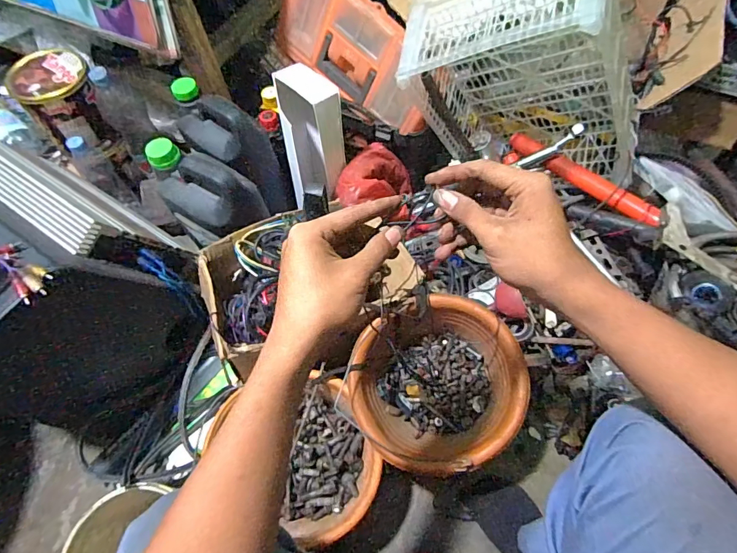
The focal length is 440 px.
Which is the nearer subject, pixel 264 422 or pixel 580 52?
pixel 264 422

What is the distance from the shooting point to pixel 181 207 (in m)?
0.77

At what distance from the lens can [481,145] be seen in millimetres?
902

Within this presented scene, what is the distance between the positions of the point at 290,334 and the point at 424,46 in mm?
601

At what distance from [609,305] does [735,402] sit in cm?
9.5

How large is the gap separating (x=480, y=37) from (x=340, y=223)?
1.579 ft

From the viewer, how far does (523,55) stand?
0.78 metres

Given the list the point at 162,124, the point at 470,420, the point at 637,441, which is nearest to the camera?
the point at 637,441

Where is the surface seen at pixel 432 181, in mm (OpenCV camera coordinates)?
(54, -80, 367)

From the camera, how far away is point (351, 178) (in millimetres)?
851

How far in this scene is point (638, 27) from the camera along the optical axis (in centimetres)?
92.6

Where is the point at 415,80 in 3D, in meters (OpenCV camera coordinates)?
(0.084, -0.347, 0.770)

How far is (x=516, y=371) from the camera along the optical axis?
64.2 centimetres

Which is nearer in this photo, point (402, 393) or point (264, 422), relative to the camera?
point (264, 422)

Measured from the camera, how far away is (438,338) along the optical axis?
77.0 cm

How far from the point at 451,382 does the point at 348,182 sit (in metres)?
0.42

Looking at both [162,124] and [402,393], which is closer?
[402,393]

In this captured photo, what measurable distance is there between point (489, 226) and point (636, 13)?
92.2 cm

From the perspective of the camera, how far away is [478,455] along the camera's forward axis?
60.9 cm

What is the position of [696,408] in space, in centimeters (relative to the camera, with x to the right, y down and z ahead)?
(22.2, 8.9, 29.2)

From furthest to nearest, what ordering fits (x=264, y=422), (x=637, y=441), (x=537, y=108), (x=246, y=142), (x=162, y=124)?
(x=162, y=124)
(x=537, y=108)
(x=246, y=142)
(x=637, y=441)
(x=264, y=422)

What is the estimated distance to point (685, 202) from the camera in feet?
2.67

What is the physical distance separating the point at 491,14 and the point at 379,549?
0.88 metres
